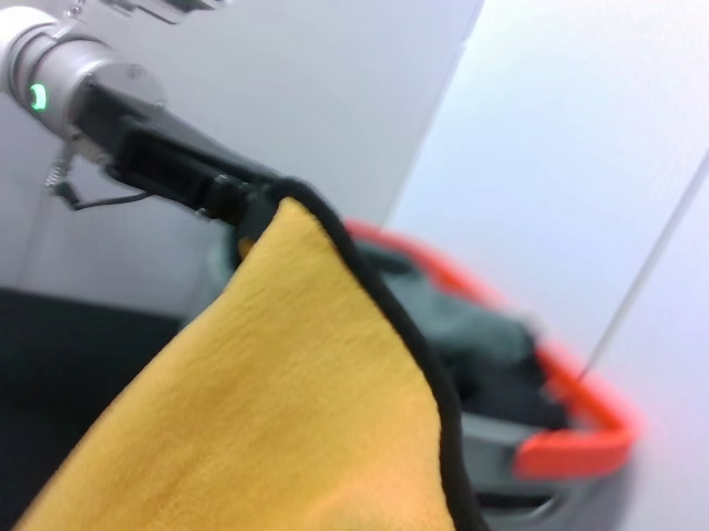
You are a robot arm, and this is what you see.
Is the distance from the camera to the spot at (675, 357) smaller than the distance from the camera to the spot at (88, 362)? True or false?
True.

For this image, determine the depth of the spot at (483, 138).
72.8 cm.

How far into the scene is the spot at (402, 145), counting from the camera?
83.1 cm.

What depth does the camera see the spot at (665, 409) at?
49.0 cm.

Give me the depth of the spot at (645, 103).
55.8 cm.

The spot at (632, 392) is less than 30 cm from camera, true? True or false?
False.

